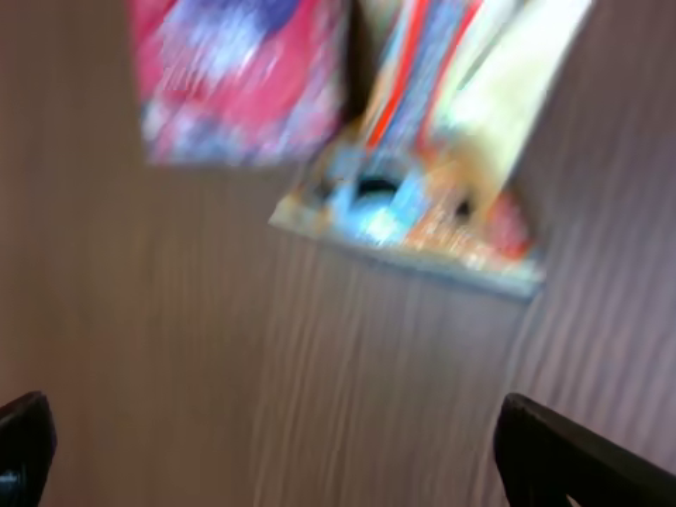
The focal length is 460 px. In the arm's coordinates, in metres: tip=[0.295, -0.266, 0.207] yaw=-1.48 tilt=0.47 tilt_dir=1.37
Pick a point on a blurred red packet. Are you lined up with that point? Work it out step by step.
Blurred red packet: at (235, 71)
Spot straight below the gripper: (406, 243)
Offset right in the picture ≈ -0.100 m
Offset up in the picture ≈ 0.082 m
Picture right, in the arm's axes = (cos(yaw), sin(yaw)) = (cos(-1.48), sin(-1.48)) = (0.091, -0.996)
Picture up, in the arm's axes = (-sin(yaw), cos(yaw)) = (0.996, 0.091)
Move = offset right · picture right + offset up · picture up = -0.100 · (0.091, -0.996) + 0.082 · (0.996, 0.091) = (0.073, 0.107) m
Target = tip + move = (0.295, -0.266) + (0.073, 0.107) = (0.368, -0.159) m
Distance to move = √(0.073² + 0.107²) = 0.130 m
Lined up (within 0.02 m)? 0.130 ≥ 0.02, so no
